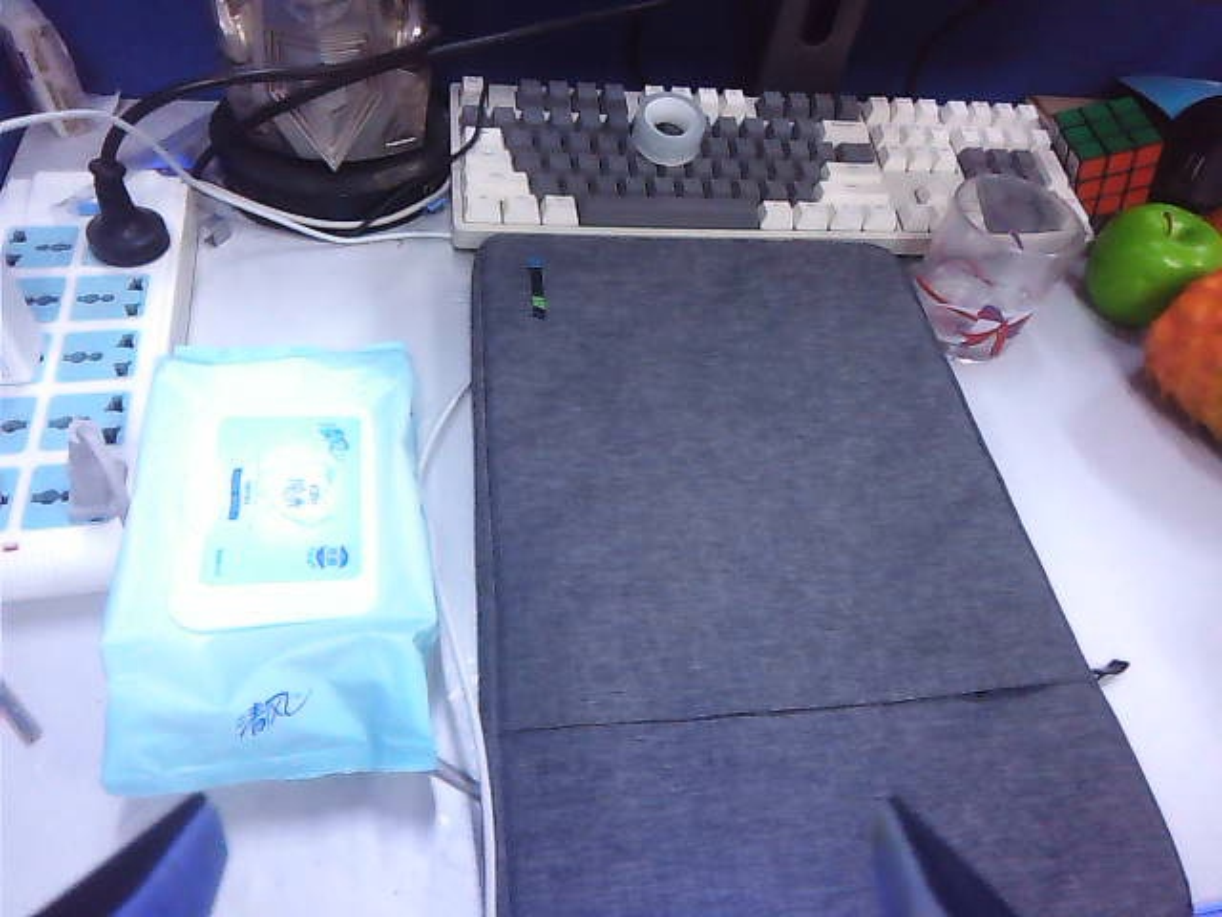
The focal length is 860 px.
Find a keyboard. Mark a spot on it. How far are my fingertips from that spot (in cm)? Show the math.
Where the fingertips would meet: pixel (542, 808), depth ≈ 9.5 cm
Keyboard: pixel (791, 163), depth ≈ 59.0 cm
Forward = object depth - fingertip depth = 59.0 - 9.5 = 49.5 cm
Right of the fingertips ≈ 12.1 cm
Down from the fingertips ≈ -24.0 cm
Total distance = sqrt(forward^2 + right^2 + down^2) = sqrt(49.5^2 + 12.1^2 + (-24.0)^2) = 56.3 cm
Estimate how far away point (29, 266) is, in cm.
44.7
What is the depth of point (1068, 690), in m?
0.394
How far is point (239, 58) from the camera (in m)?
0.496
